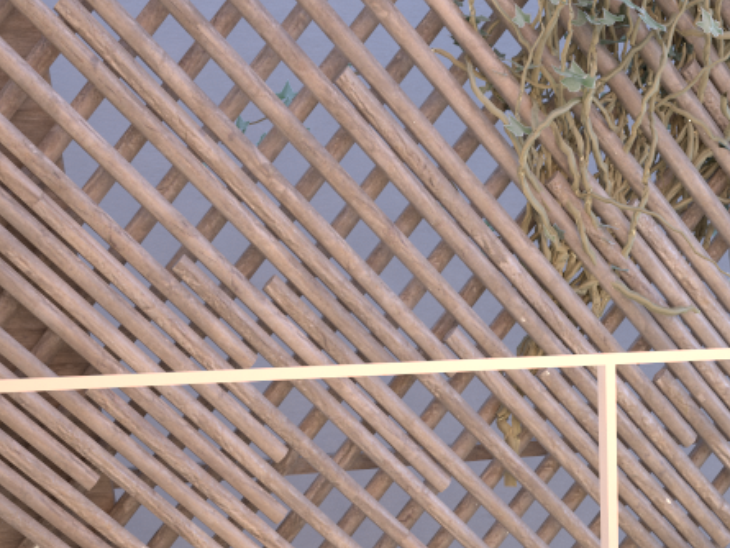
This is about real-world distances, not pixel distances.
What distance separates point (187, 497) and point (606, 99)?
1.00 m

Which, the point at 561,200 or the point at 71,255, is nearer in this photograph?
the point at 71,255

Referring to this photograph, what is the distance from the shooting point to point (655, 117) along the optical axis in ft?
8.77

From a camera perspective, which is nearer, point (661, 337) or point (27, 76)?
point (27, 76)

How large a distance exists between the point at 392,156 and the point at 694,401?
0.73 meters

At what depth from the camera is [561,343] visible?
8.53ft

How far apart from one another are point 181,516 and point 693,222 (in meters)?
1.11

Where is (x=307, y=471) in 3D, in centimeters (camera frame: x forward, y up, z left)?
(254, -33, 11)

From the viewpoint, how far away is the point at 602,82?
2.63 m

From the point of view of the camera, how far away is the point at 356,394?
8.10 feet

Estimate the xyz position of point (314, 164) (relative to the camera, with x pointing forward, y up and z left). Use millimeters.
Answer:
(2478, 154, 77)

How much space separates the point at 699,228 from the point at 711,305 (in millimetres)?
210

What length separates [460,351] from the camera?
99.8 inches

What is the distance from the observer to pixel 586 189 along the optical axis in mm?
2597

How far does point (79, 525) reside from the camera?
7.59 feet

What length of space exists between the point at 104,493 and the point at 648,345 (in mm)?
1047

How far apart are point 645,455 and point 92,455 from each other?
1011 mm

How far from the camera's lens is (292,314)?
8.03 ft

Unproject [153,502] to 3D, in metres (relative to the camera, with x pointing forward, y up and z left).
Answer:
(2.35, -0.35, 0.36)

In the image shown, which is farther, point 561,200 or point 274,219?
point 561,200

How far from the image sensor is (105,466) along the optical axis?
233 cm
